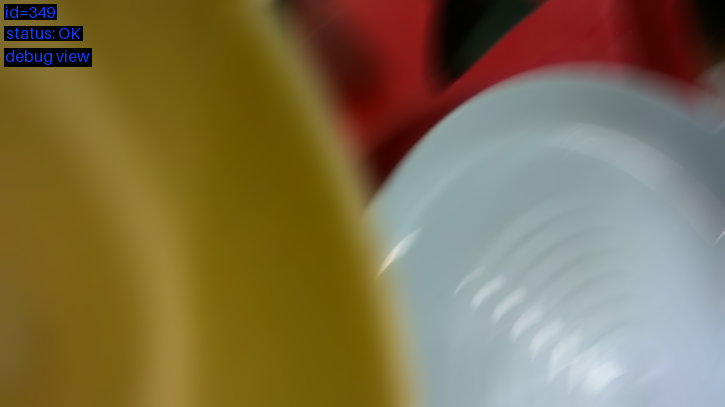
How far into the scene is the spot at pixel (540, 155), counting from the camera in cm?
About 12.5 cm
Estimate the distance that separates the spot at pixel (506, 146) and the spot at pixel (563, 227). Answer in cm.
About 3.4 cm
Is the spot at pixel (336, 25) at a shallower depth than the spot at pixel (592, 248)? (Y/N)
Y
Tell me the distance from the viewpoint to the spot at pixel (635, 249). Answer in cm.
About 13.3 cm
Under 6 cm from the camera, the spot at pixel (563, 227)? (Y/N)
N
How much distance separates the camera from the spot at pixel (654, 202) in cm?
About 13.4 cm
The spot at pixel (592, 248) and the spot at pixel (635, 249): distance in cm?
About 2.0 cm
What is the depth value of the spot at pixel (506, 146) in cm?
About 12.1 cm
